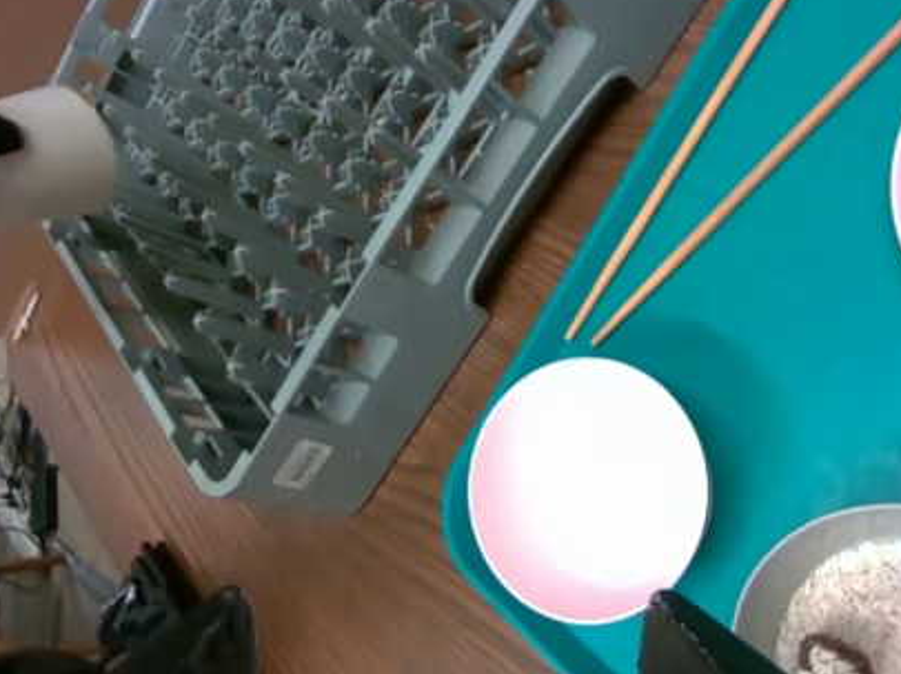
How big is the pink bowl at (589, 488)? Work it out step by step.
Real size ≈ 12.0 cm
Opposite edges: (589, 358), (589, 624)
Apparent size = 624 - 358 = 266 px
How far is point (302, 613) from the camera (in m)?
0.485
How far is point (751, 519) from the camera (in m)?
0.325
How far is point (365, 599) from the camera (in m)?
0.454
